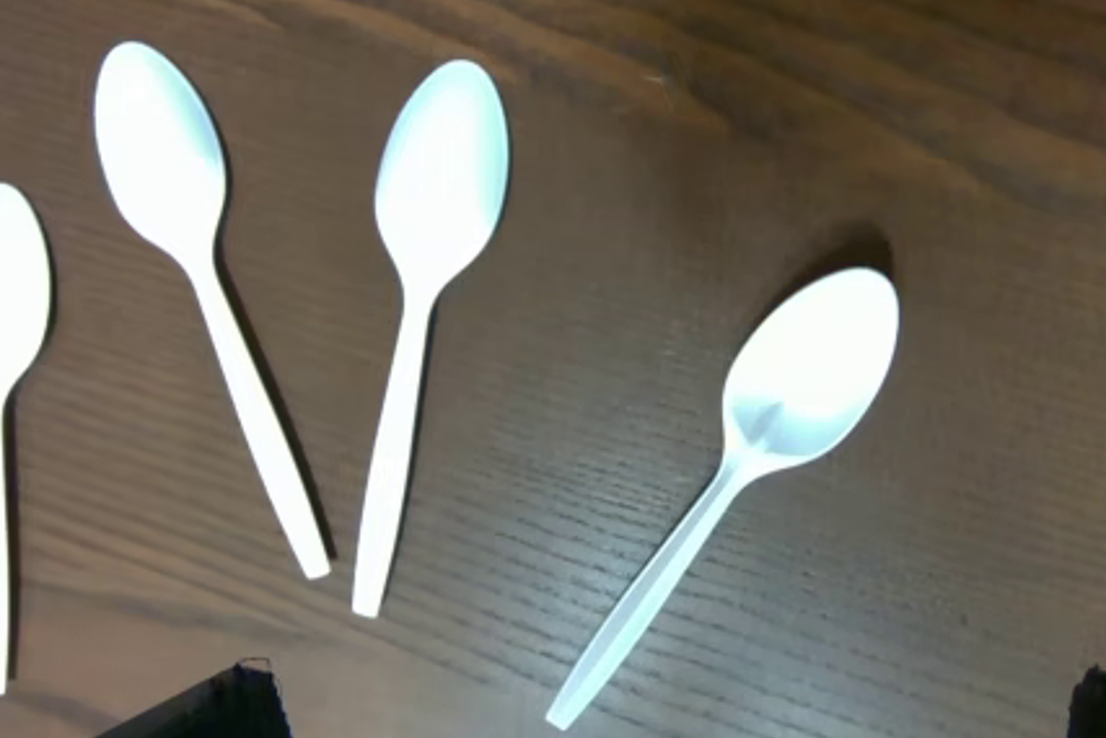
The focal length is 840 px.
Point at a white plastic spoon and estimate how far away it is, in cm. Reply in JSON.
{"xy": [812, 363], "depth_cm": 22.8}
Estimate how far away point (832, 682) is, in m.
0.254
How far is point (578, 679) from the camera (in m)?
0.263
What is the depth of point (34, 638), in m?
0.282
